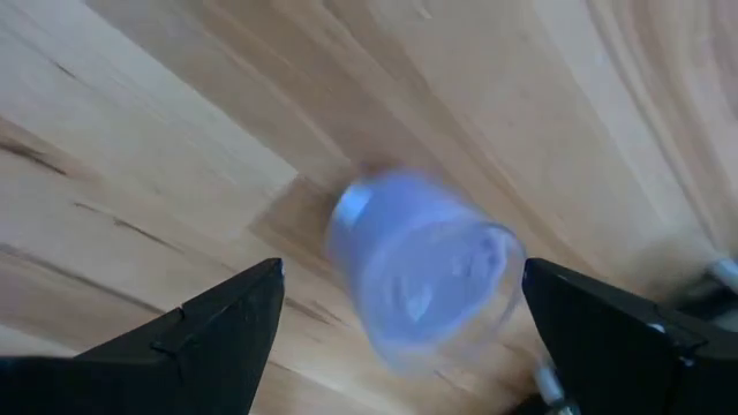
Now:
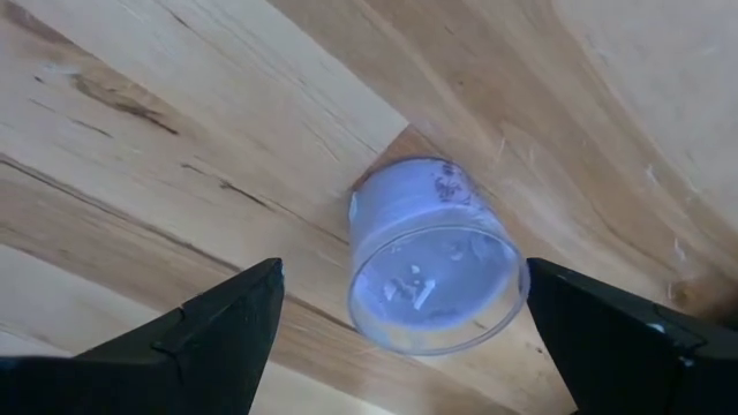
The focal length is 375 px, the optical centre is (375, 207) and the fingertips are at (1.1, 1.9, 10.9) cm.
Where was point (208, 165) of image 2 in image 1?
[100, 204]
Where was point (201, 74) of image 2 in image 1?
[89, 121]
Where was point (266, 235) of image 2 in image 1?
[165, 270]
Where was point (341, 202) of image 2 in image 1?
[240, 242]
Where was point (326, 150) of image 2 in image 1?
[223, 195]
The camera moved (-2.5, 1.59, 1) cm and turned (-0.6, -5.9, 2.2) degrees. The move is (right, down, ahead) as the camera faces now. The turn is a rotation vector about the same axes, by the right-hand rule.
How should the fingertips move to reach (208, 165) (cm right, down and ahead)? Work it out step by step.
Same point in image 1: (100, 204)
Lens distortion: small
Without the rotation = (100, 204) rotated by (0.6, 5.9, -2.2) degrees = (155, 210)
Parallax in x = 155 - 208 = -53 px
Pixels from centre = 155 - 375 = -220 px
Depth = (focal length · move right - pixels from centre · move ahead) / parallax = (375 · (-2.5) - (-220) · 1) / (-53) = (-937.5 - (-220)) / (-53) = -717.5 / (-53) = 13.5 cm
Right of the camera = (x - centre x) · depth / focal length = (208 - 375) · 13.5 / 375 = -6.0 cm
Down from the camera = (y - centre y) · depth / focal length = (165 - 207) · 13.5 / 375 = -1.5 cm
Offset = (right, down, depth) - fingertips = (-6.0, -1.5, 13.5) - (1.1, 1.9, 10.9) = (-7.1, -3.4, 2.6) cm
Between the fingers? no
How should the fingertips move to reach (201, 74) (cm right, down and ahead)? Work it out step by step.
Same point in image 1: (89, 121)
Lens distortion: small
Without the rotation = (89, 121) rotated by (0.6, 5.9, -2.2) degrees = (142, 133)
Parallax in x = 142 - 201 = -59 px
Pixels from centre = 142 - 375 = -233 px
Depth = (focal length · move right - pixels from centre · move ahead) / parallax = (375 · (-2.5) - (-233) · 1) / (-59) = (-937.5 - (-233)) / (-59) = -704.5 / (-59) = 11.9 cm
Right of the camera = (x - centre x) · depth / focal length = (201 - 375) · 11.9 / 375 = -5.5 cm
Down from the camera = (y - centre y) · depth / focal length = (74 - 207) · 11.9 / 375 = -4.2 cm
Offset = (right, down, depth) - fingertips = (-5.5, -4.2, 11.9) - (1.1, 1.9, 10.9) = (-6.6, -6.1, 1.0) cm
Between the fingers? no
